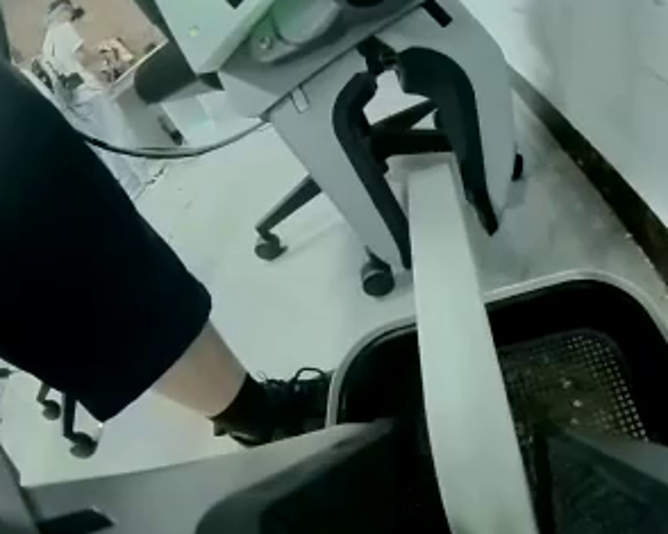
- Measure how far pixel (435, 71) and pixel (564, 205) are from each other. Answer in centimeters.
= 56.9
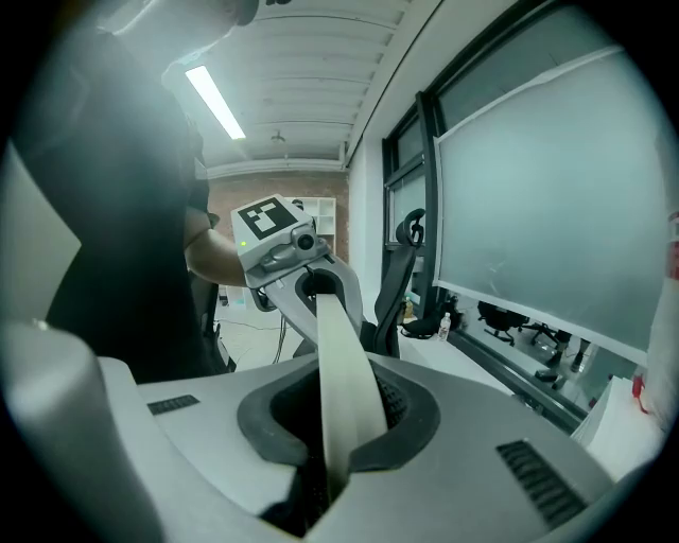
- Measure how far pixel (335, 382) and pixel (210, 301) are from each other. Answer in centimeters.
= 93.2
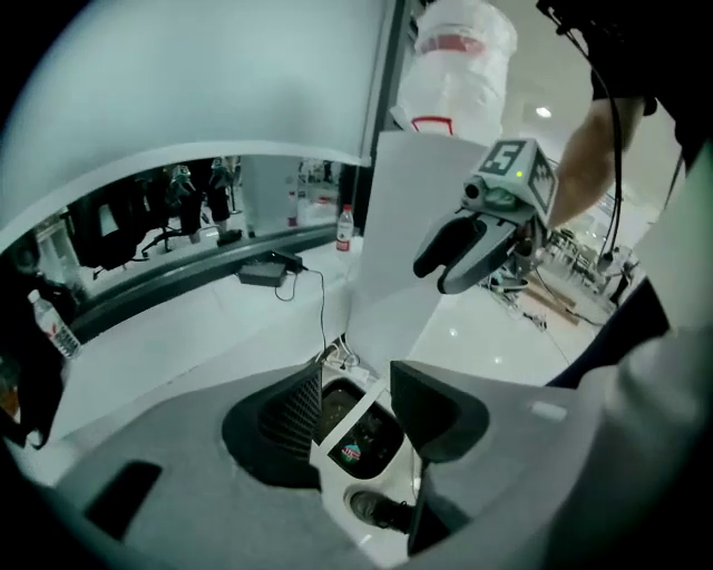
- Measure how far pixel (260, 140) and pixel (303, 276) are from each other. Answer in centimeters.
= 50.3
